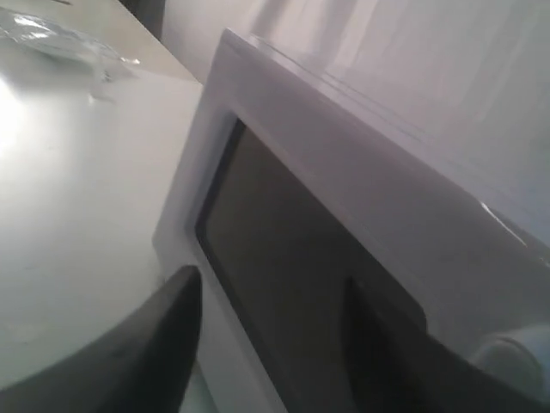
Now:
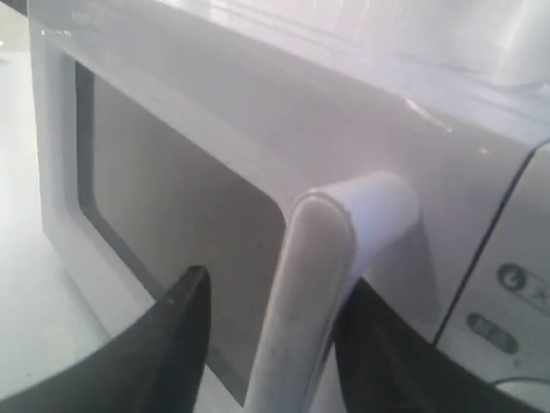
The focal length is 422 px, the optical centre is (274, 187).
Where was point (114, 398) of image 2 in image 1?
on the gripper
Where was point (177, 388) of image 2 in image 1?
on the gripper
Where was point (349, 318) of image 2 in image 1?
on the gripper
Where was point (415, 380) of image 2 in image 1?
on the gripper
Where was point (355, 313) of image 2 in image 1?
on the gripper
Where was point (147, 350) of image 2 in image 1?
on the gripper
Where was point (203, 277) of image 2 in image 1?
on the gripper
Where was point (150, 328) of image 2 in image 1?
on the gripper
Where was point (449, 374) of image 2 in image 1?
on the gripper
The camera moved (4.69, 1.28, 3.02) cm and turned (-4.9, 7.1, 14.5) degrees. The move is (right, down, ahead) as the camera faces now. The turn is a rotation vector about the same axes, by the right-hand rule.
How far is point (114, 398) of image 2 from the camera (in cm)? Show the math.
Same point in image 1: it moves with the camera, so can't triangulate
Estimated depth ≈ 6.0 cm
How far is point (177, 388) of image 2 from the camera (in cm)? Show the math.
Same point in image 1: it moves with the camera, so can't triangulate
Estimated depth ≈ 8.4 cm
